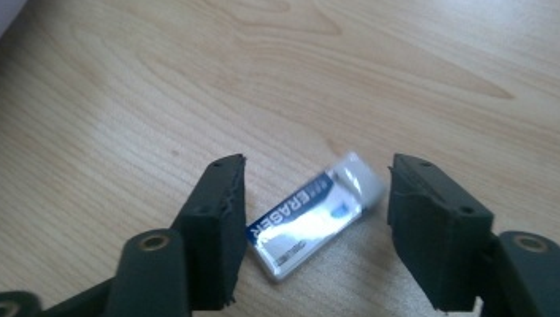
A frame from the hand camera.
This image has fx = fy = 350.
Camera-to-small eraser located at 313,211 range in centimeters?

10.1

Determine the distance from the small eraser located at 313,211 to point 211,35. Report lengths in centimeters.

8.8

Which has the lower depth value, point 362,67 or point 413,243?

point 413,243

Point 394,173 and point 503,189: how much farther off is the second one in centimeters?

2.3

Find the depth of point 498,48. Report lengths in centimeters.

14.1

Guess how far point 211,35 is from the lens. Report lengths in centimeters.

14.4

